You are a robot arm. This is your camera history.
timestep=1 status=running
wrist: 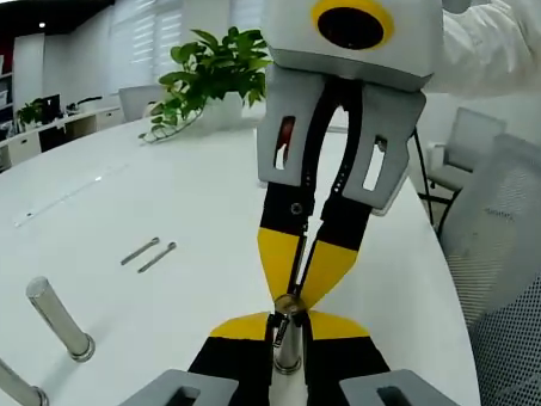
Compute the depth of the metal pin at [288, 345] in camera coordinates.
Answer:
123mm
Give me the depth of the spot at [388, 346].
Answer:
146mm
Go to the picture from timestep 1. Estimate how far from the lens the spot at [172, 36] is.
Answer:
2554mm
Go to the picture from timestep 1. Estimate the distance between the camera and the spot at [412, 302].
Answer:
181mm
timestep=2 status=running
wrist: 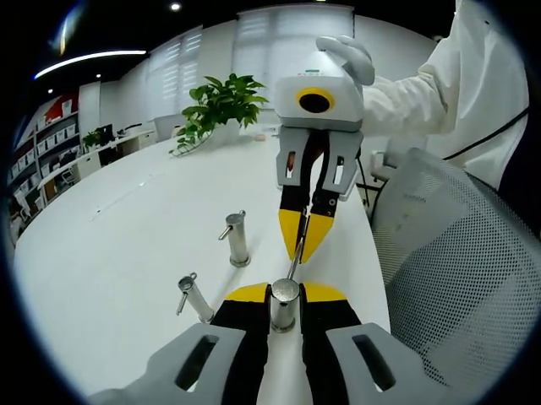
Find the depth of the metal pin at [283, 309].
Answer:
116mm
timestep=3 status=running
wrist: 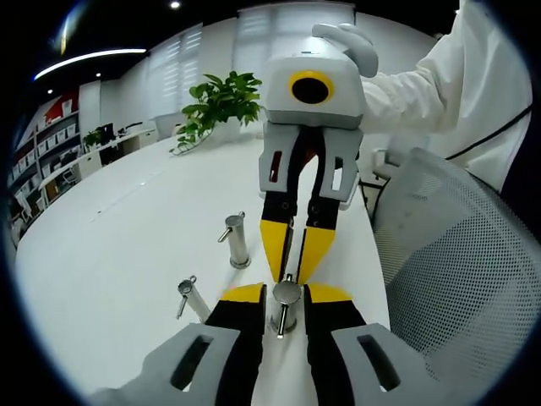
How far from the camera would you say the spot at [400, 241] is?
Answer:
233mm
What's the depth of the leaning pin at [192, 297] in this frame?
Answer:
111mm
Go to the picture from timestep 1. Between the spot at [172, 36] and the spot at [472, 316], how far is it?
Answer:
3596mm
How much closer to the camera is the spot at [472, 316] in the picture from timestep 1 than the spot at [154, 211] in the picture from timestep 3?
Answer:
115mm
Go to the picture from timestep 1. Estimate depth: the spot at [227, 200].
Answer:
350mm
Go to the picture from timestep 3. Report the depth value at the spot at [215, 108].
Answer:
666mm
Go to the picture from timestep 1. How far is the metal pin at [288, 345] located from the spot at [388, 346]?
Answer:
82mm
